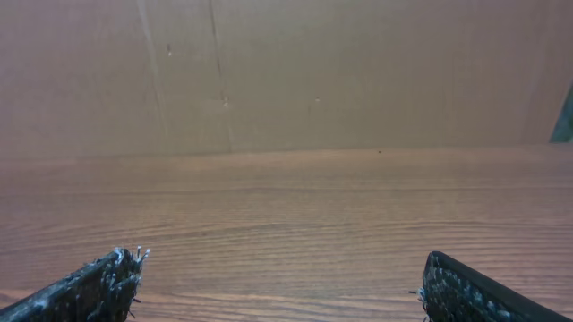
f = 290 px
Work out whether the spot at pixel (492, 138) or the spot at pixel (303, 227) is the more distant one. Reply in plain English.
It would be the spot at pixel (492, 138).
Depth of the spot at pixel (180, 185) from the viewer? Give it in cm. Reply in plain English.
I'd estimate 53.3cm.
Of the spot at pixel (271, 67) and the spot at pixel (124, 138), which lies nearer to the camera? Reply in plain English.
It's the spot at pixel (271, 67).
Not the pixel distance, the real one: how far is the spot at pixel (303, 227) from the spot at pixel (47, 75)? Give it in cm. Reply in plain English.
Approximately 64.3cm.
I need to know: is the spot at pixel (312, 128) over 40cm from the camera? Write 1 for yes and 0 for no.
1
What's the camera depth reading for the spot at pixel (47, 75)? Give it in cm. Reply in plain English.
Estimated at 62.0cm.
